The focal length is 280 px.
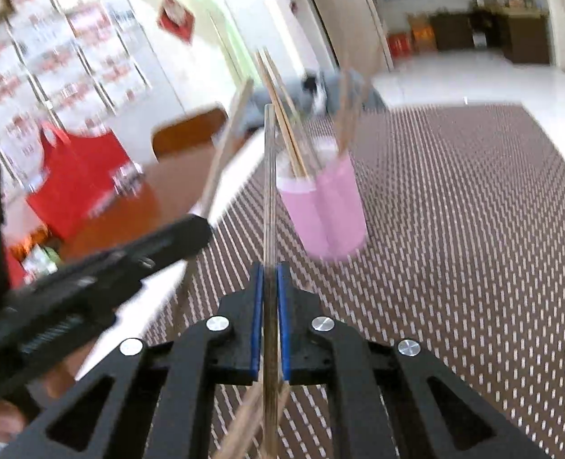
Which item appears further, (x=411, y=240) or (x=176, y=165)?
(x=176, y=165)

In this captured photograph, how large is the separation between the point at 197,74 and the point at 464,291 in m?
1.940

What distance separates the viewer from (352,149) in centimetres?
48.4

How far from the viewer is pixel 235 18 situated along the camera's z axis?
6.307 feet

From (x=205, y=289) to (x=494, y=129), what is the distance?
538 millimetres

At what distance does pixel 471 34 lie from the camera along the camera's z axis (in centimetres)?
260.1

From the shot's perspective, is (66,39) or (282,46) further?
(282,46)

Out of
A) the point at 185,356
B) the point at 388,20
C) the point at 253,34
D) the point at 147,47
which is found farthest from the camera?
the point at 388,20

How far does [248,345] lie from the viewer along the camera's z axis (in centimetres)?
8.0

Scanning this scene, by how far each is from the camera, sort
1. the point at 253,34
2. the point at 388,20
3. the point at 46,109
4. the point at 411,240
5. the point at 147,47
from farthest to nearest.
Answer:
1. the point at 388,20
2. the point at 253,34
3. the point at 147,47
4. the point at 46,109
5. the point at 411,240

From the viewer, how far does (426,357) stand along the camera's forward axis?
0.222 feet

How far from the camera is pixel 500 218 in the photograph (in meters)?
0.262

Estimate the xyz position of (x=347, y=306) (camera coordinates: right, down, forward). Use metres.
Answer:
(0.066, 0.080, 0.275)

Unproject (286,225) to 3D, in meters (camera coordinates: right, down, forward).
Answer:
(0.005, -0.005, 0.400)

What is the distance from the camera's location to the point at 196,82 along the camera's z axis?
162.3 cm

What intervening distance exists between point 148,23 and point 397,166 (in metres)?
1.659

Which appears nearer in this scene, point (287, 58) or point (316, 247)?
point (316, 247)

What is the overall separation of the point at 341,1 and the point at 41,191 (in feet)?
12.206

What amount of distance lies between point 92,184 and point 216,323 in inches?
37.88

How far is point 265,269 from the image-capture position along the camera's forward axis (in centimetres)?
12.3

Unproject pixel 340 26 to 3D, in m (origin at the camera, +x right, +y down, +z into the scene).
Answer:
(0.796, -2.600, 2.867)

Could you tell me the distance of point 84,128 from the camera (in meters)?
0.911

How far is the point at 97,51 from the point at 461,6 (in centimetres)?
472.2
